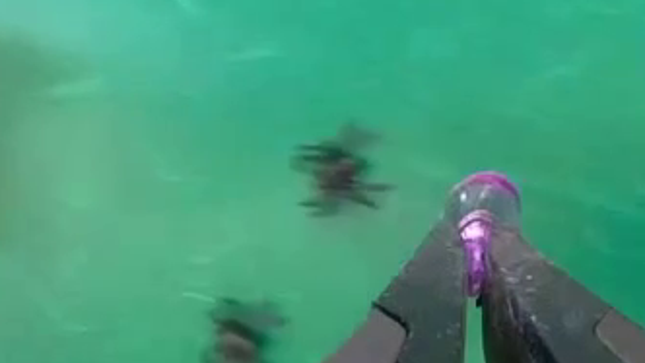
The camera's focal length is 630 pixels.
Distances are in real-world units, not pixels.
- dist the point at (434,189) to the point at (560,24)? Reply in plain English.
- The vector from the point at (434,189) to the point at (560,24) has a length of 61 mm.
- is the point at (523,74) further away than 130 mm from cam
- Yes
- Measure the straight-line distance from the point at (210,224) to the point at (135,4). Reply in plain English.
- The direct distance between the point at (210,224) and the point at (135,4) works out to 96 mm.
- How far are the point at (168,245) and the point at (208,338) from each other? Reply in plain English.
- distance from the point at (168,245) to the point at (208,338) is roughly 38 mm
- Depth of the point at (208,338) from the viewer? Reply in plain English.
- From the lens, the point at (208,338) is about 234 mm away.
